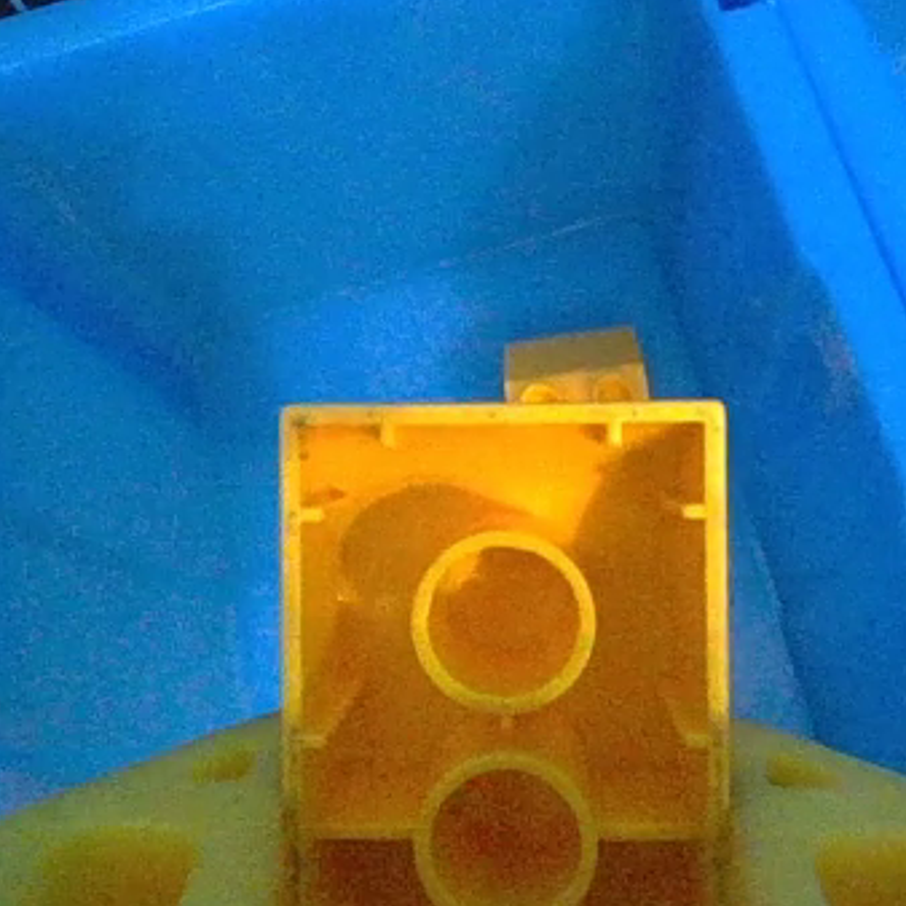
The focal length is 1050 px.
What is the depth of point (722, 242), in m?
0.20
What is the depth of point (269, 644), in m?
0.25
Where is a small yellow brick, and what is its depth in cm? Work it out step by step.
Pixel: (577, 373)
Edges: (506, 374), (642, 363)
Apparent size = sqrt((642 - 506)**2 + (374 - 363)**2) = 136 px
Actual size ~ 3.2 cm
Distance = focal length * actual size / apparent size = 1050 * 3.2 / 136 = 24.7 cm
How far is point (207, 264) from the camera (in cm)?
24.9
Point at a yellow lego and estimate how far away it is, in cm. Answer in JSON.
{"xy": [505, 639], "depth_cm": 8.4}
